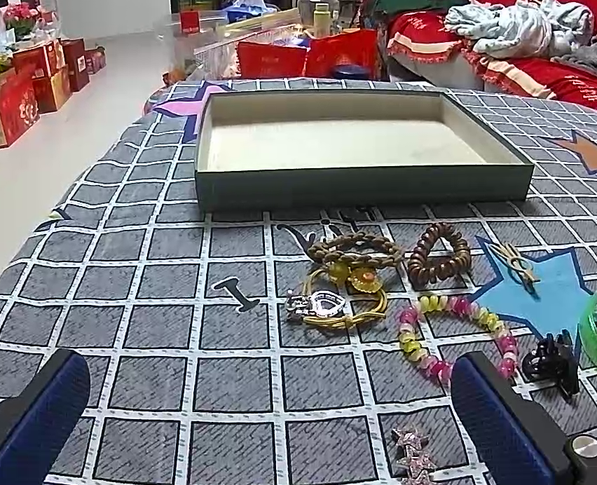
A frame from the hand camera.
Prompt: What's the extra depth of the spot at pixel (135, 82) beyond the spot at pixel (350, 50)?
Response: Close to 68.5 inches.

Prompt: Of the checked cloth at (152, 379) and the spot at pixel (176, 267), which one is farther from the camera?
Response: I'd go with the spot at pixel (176, 267).

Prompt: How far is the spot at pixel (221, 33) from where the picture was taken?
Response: Roughly 40.8 inches.

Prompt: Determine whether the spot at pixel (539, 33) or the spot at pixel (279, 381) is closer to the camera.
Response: Pretty sure it's the spot at pixel (279, 381).

